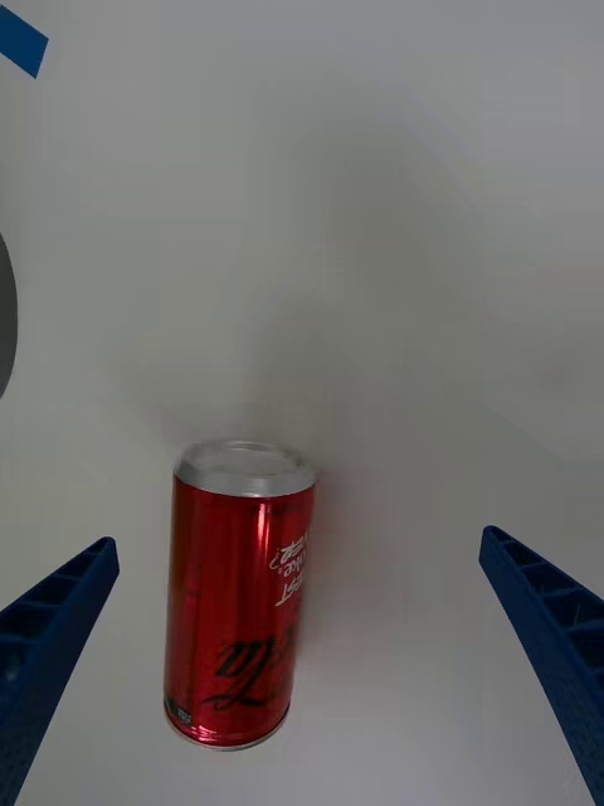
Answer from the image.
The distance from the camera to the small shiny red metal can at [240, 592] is 16.7 cm.
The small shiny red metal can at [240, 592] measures 4.9 cm across.
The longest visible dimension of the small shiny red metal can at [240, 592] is 11.4 cm.
